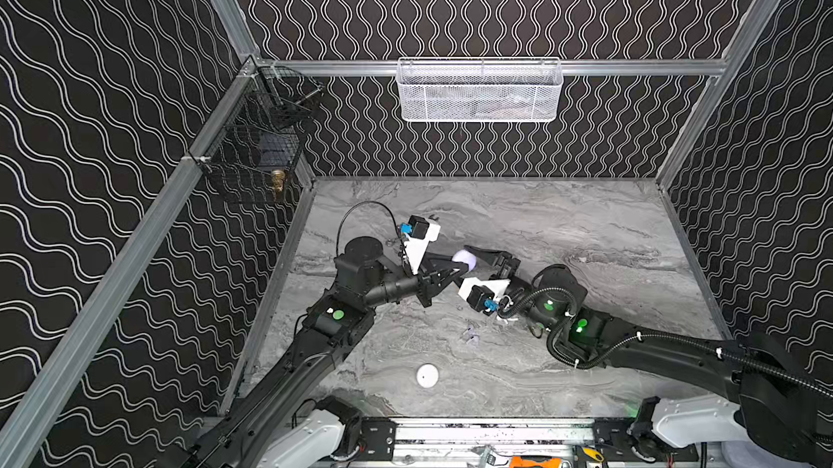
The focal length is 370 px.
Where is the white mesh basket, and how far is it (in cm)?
(511, 94), 96.5 cm
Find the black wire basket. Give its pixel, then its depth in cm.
(256, 145), 93.1 cm
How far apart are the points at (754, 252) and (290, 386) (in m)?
0.980
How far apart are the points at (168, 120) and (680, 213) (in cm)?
134.0
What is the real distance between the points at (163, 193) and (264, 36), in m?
0.473
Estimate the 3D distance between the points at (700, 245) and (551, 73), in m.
0.662
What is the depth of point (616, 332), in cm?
56.2
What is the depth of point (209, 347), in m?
0.807
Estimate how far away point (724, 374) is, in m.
0.449
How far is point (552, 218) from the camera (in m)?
1.130
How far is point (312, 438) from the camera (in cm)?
58.3
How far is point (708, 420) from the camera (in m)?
0.536
